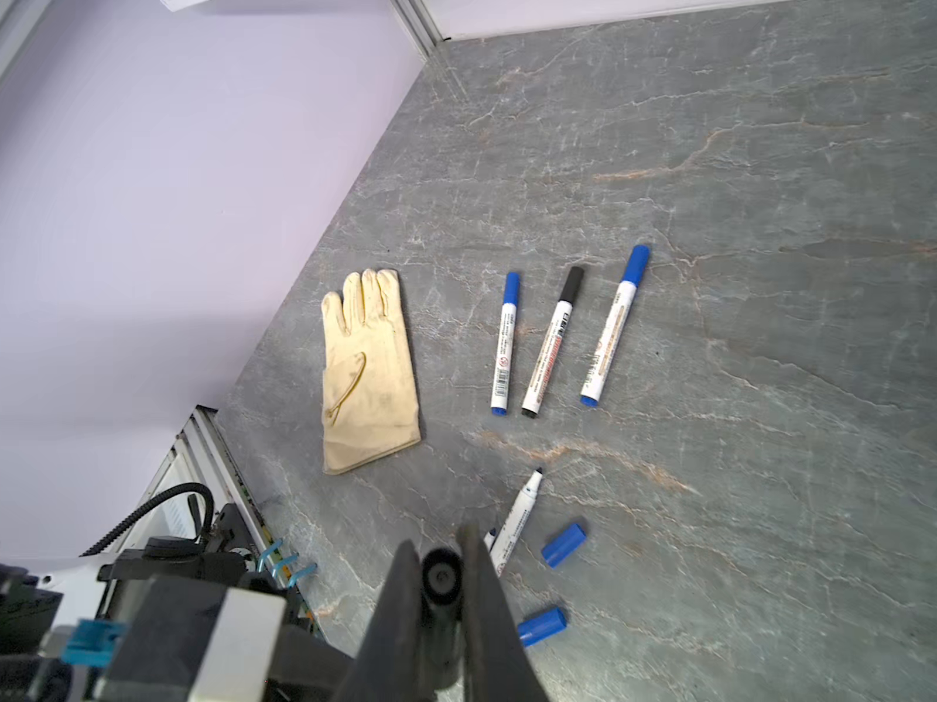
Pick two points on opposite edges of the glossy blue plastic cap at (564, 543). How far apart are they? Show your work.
True size ≈ 3.5 cm
Endpoints: (545, 560), (582, 529)
Size in the image = √((582 − 545)² + (560 − 529)²) = 48 px
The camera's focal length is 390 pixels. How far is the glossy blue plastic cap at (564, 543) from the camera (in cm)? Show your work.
Depth = focal length × true size ÷ size in the image = 390 × 3.5 ÷ 48 = 28.4 cm
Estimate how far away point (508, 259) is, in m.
0.424
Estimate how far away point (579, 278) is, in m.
0.360
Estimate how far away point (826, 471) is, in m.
0.237
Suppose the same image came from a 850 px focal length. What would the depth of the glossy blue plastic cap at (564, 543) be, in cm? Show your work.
Depth = focal length × true size ÷ size in the image = 850 × 3.5 ÷ 48 = 62.0 cm
